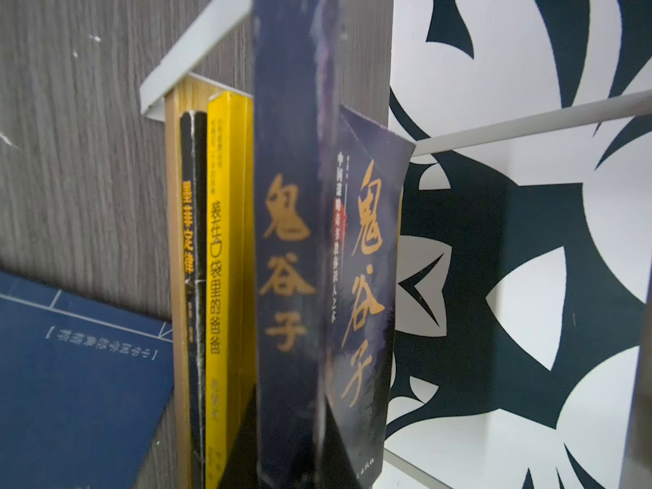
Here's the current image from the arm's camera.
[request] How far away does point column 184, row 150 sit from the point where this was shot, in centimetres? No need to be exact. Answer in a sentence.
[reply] The camera sees point column 184, row 150 at a depth of 11 centimetres.
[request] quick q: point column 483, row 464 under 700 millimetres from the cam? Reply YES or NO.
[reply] YES
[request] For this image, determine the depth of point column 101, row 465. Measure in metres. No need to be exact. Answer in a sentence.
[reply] Point column 101, row 465 is at a depth of 0.12 metres.
